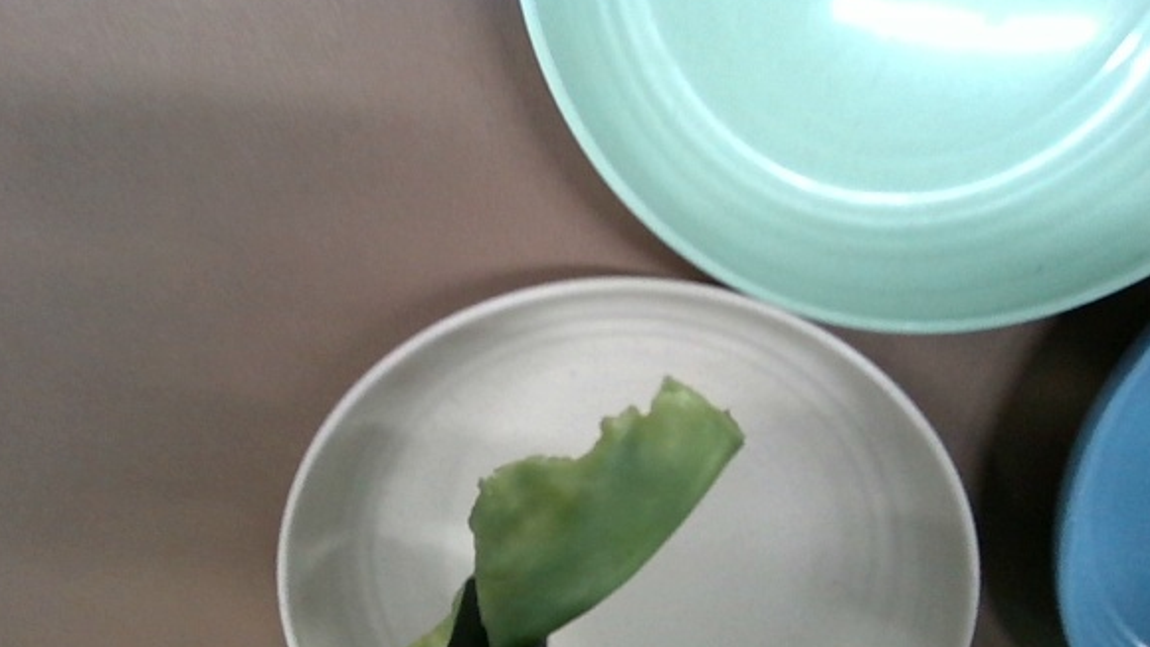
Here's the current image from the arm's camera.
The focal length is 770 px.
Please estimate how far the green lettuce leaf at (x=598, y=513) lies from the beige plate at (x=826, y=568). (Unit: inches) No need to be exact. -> Just about 5in.
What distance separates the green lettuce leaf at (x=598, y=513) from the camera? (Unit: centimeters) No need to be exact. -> 14cm.
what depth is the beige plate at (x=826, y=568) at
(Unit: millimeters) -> Depth: 225mm.
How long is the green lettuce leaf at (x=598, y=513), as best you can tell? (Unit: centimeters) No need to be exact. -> That's around 6cm.
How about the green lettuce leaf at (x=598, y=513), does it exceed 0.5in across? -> Yes
